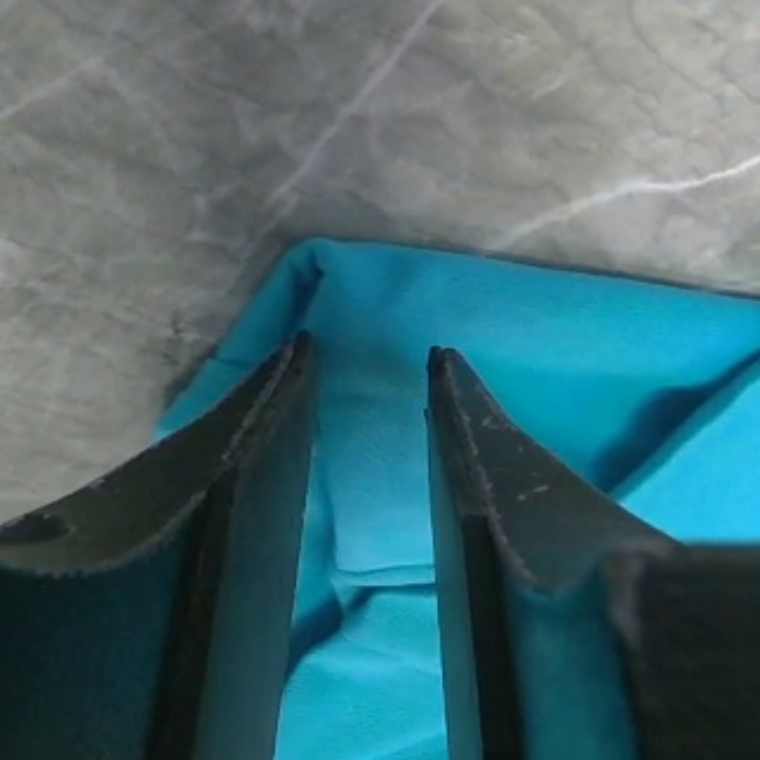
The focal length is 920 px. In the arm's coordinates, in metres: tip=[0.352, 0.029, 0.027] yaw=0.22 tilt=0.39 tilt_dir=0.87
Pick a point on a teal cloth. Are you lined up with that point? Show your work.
Teal cloth: pixel (730, 415)
Spot straight below the gripper: (349, 314)
Error right in the image ≈ 0.079 m
Error up in the image ≈ -0.038 m
Image right, in the arm's axes = (cos(yaw), sin(yaw)) = (cos(0.22), sin(0.22)) = (0.976, 0.218)
Image up, in the arm's axes = (-sin(yaw), cos(yaw)) = (-0.218, 0.976)
Move = error right × image right + error up × image up = 0.079 × (0.976, 0.218) + (-0.038) × (-0.218, 0.976) = (0.085, -0.020) m
Goal = tip + move = (0.352, 0.029) + (0.085, -0.020) = (0.437, 0.009) m
Distance to move = √(0.085² + (-0.020)²) = 0.087 m
Lined up (within 0.02 m)? 0.087 ≥ 0.02, so no
